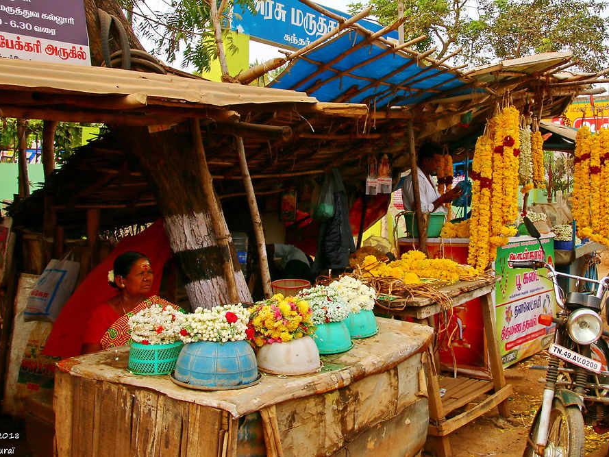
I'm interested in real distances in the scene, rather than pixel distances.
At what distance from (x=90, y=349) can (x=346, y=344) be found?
1.60m

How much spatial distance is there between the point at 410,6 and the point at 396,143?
7.80 metres

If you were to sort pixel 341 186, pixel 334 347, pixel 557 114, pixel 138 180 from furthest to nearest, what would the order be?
pixel 557 114, pixel 341 186, pixel 138 180, pixel 334 347

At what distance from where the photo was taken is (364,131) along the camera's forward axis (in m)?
4.97

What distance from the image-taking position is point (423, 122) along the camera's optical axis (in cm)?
579

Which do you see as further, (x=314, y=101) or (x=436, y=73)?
(x=436, y=73)

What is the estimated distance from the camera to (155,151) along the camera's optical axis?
382 centimetres

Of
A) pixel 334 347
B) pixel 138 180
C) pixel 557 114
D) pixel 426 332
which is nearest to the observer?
pixel 334 347

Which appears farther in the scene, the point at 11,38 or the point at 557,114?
the point at 557,114

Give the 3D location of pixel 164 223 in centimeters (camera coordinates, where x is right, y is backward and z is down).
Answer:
(-101, -398, -3)

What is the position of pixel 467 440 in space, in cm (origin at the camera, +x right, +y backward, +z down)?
(139, -468, 181)

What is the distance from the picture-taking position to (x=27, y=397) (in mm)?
4403

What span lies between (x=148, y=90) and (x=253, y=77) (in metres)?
1.55

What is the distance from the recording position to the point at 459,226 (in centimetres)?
583

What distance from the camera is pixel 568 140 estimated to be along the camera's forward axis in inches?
305

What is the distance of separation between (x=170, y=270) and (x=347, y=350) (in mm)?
2560

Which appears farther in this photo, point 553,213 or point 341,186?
point 553,213

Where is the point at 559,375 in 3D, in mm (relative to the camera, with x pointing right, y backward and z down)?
(2034, -4387, 1170)

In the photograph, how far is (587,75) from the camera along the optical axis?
18.9 feet

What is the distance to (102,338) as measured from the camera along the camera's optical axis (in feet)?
11.2

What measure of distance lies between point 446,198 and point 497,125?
107cm

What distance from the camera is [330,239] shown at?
233 inches

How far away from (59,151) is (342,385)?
27.4 feet
